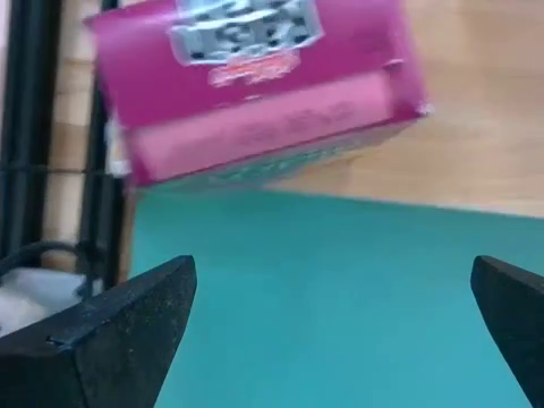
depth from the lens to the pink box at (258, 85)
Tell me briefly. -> 80 millimetres, roughly.
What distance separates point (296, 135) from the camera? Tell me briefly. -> 81 millimetres, roughly.
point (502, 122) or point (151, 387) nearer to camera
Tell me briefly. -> Point (151, 387), I think.
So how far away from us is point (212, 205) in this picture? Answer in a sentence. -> I'd estimate 252 millimetres.
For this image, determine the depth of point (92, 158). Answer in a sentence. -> Point (92, 158) sits about 242 millimetres away.
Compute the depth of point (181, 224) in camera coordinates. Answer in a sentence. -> The depth is 254 millimetres.
